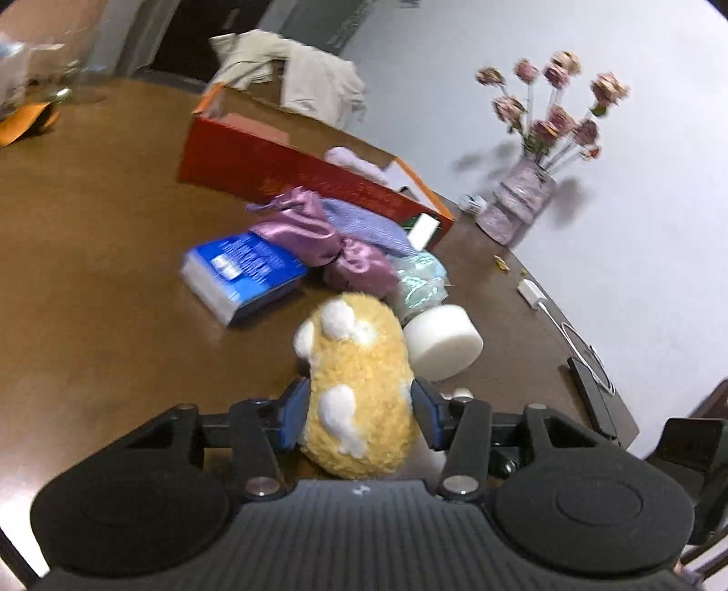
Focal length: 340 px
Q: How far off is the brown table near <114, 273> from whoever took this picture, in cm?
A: Looks like 17.2cm.
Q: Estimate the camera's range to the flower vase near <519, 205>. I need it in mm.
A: It's roughly 783mm from the lens.
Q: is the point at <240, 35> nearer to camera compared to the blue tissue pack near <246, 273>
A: no
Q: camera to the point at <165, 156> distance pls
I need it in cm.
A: Estimated at 30.1cm.
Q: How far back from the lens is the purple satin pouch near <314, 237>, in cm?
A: Approximately 24.0cm.
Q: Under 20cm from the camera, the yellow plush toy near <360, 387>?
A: yes
